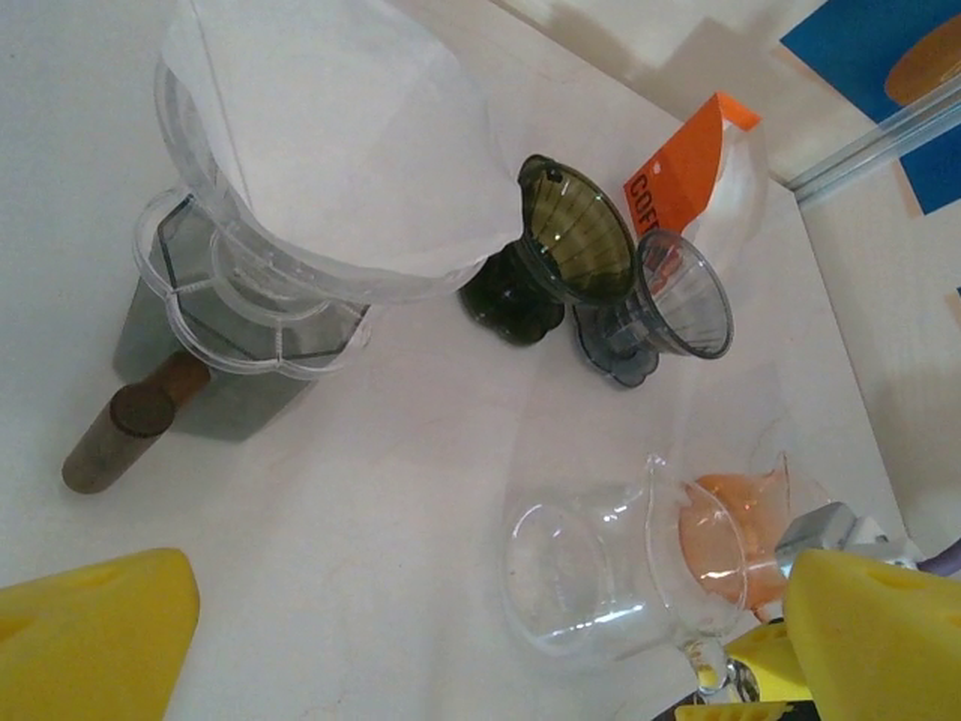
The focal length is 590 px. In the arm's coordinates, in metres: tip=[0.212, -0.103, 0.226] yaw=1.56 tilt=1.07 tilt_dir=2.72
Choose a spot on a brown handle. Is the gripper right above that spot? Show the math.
Brown handle: pixel (141, 409)
Where the gripper would land: (197, 637)
Offset right in the picture ≈ -0.049 m
Offset up in the picture ≈ 0.060 m
Picture right, in the arm's axes = (cos(yaw), sin(yaw)) = (cos(1.56), sin(1.56)) = (0.011, 1.000)
Picture up, in the arm's axes = (-sin(yaw), cos(yaw)) = (-1.000, 0.011)
Move = offset right · picture right + offset up · picture up = -0.049 · (0.011, 1.000) + 0.060 · (-1.000, 0.011) = (-0.061, -0.048) m
New position = tip + move = (0.212, -0.103) + (-0.061, -0.048) = (0.151, -0.151) m
Distance to move = √((-0.061)² + (-0.048)²) = 0.078 m
Lined up (within 0.02 m)? 0.078 ≥ 0.02, so no
